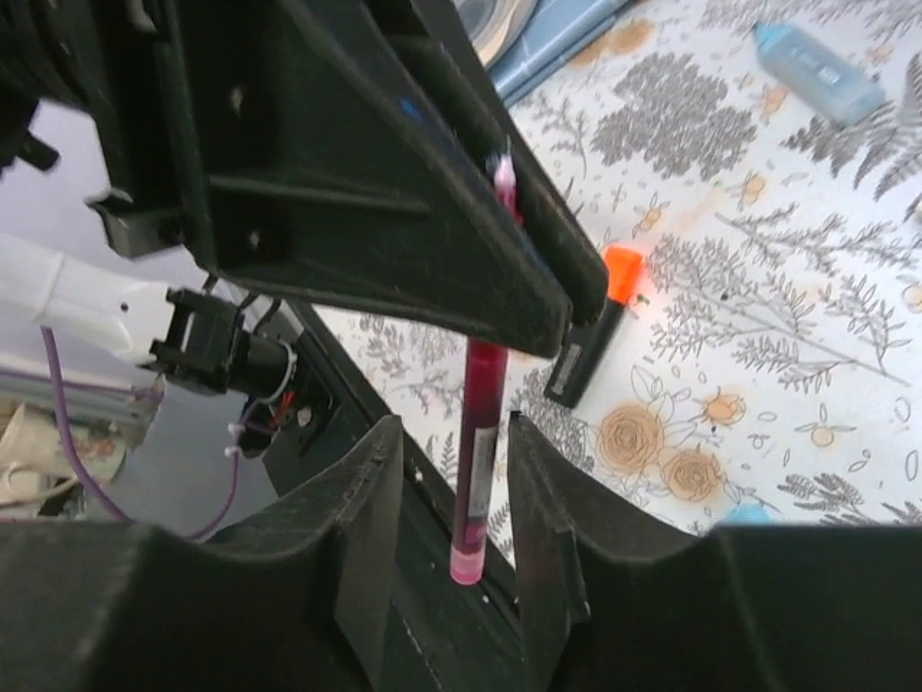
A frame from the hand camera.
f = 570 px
> If the picture were mirrored vertically, on which side of the orange cap at (623, 263) would the thin magenta pen at (484, 368) show up, left or right?
left
> Stretching a string straight from the camera to each, which of the light blue pen at (840, 92) or the thin magenta pen at (484, 368) needs more string?
the light blue pen
> If an ultrasonic sensor beside the lens pinged both, which echo would return last: the thin magenta pen at (484, 368) or the orange cap at (623, 263)?
the orange cap
> A point further along the ray from the orange cap at (623, 263) past the thin magenta pen at (484, 368) lies on which side of the thin magenta pen at (484, 368), right or left?
left
> To get farther from the light blue pen at (840, 92), which way should the gripper slide sideways in the camera's view, right or left?
left
> Cropping slivers off the image's lower edge, which object is lost sooner, the orange cap at (623, 263) or the thin magenta pen at (484, 368)?
the thin magenta pen
